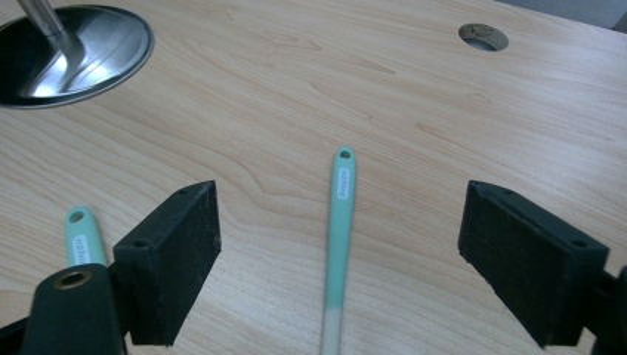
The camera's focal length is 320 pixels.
Query: Work out how far the teal spatula handle at (342,200) is from the camera's viewpoint. [centimetres] No need to be exact.
Result: Approximately 20 cm.
Query: Estimate how far point (133,37) lies from the teal spatula handle at (342,200) in the physical scene. [centimetres] No need to be exact.
Result: Approximately 25 cm.
Query: Please estimate how far point (130,163) lies from point (89,289). [centimetres] No need to be exact.
Result: Approximately 18 cm.
